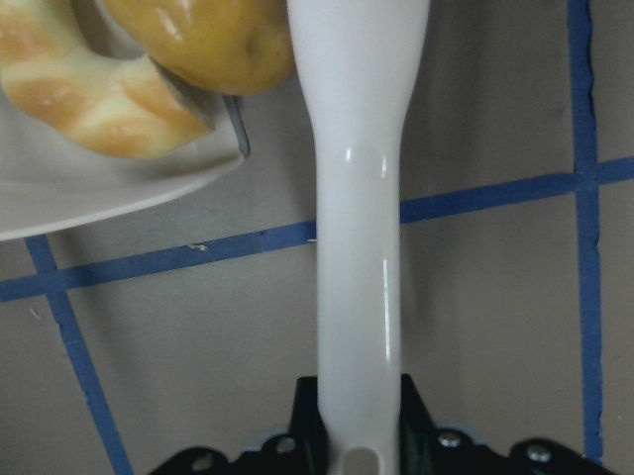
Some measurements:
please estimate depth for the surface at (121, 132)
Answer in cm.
15.9 centimeters from the camera.
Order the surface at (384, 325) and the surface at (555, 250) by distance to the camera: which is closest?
That would be the surface at (384, 325).
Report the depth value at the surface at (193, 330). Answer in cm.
Its depth is about 21.4 centimeters.
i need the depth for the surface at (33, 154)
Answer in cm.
18.7 centimeters from the camera.
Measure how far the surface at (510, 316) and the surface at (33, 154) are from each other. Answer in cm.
About 21.8 centimeters, straight-line.
